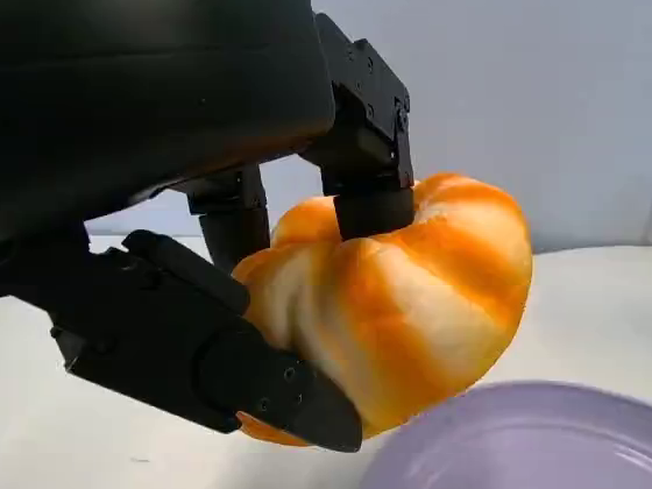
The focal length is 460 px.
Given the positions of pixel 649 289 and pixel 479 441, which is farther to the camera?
pixel 649 289

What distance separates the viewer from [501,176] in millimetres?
431

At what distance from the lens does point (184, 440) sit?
26.8cm

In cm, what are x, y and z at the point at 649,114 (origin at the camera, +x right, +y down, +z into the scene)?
(27.8, -11.3, 38.3)

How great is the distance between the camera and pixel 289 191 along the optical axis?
1.572 feet

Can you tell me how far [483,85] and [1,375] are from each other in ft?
1.437

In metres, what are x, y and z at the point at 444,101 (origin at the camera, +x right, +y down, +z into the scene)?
(0.104, -0.126, 0.402)

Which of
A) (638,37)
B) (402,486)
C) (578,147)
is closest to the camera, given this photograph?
(402,486)

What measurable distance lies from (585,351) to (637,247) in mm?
200

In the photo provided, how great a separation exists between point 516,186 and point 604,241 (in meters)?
0.115

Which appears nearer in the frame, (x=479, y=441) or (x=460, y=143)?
(x=479, y=441)

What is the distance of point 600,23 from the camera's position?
351 millimetres

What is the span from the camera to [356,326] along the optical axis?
4.52 inches

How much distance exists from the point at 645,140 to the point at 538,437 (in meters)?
0.301

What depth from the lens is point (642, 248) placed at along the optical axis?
44.9cm

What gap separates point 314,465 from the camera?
9.75 inches

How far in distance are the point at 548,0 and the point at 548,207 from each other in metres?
0.186

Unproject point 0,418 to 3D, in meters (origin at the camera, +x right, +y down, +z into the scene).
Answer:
(-0.206, 0.111, 0.293)

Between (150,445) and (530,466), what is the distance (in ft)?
0.693

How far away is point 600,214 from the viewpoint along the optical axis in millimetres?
439

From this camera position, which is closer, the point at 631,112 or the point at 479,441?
the point at 479,441

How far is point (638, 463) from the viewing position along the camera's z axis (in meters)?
0.225

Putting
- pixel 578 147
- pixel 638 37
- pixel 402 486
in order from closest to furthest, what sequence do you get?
pixel 402 486
pixel 638 37
pixel 578 147
